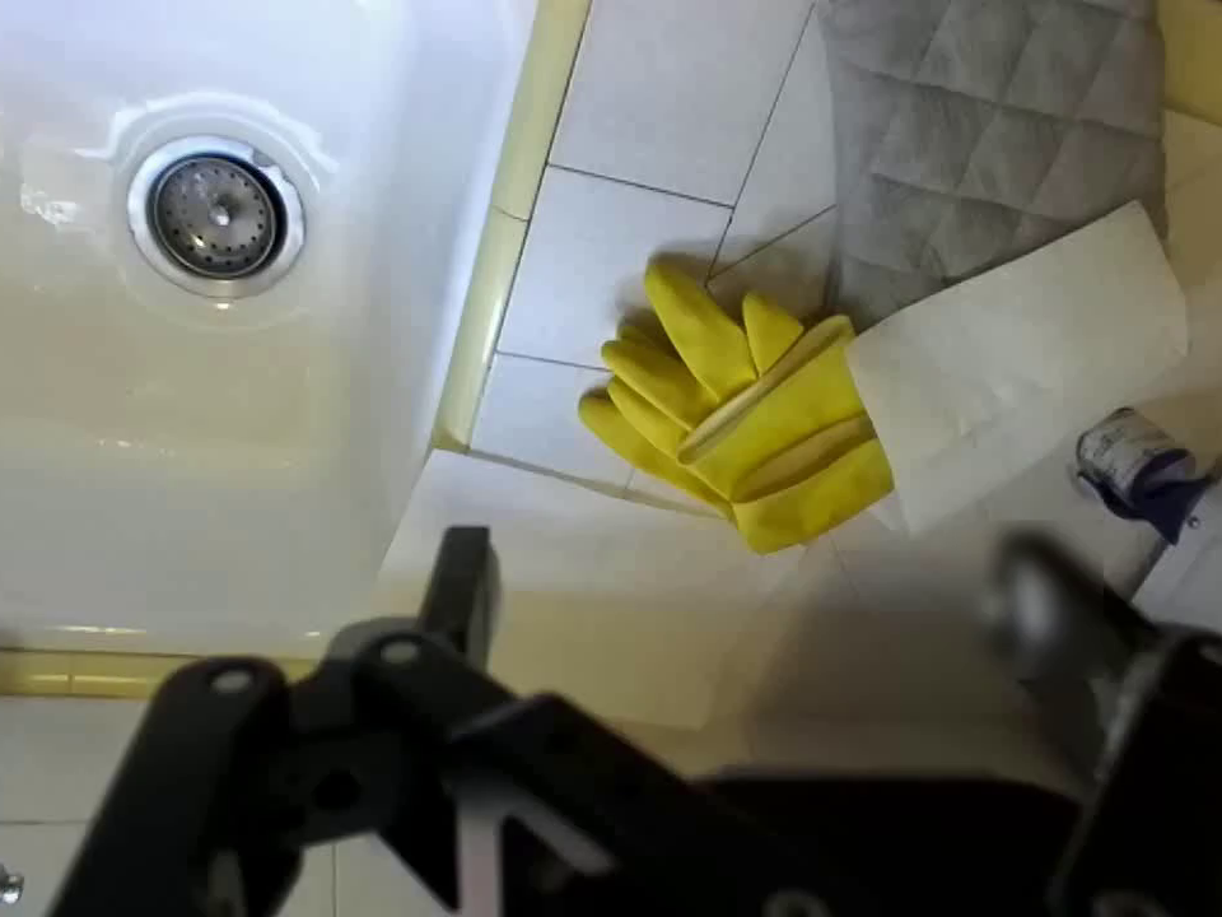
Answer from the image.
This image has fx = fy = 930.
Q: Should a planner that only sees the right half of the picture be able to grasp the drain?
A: no
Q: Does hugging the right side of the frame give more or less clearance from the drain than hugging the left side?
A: more
